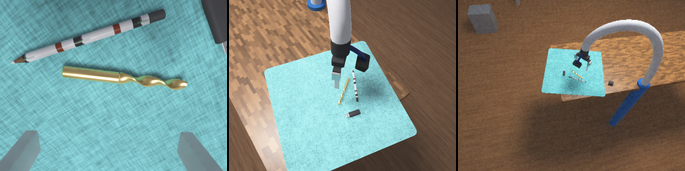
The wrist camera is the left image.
- fingertip closer (the pen or the plug): pen
- fingertips to the drill bit (centimetres): right 1.0, up 2.3 and forward 6.4
